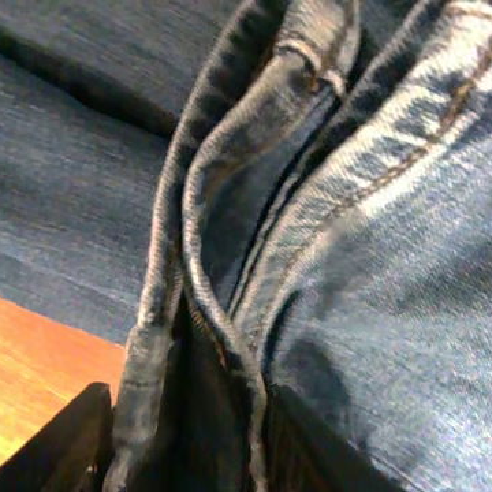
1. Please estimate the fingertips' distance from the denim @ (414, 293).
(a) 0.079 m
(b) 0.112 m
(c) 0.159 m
b
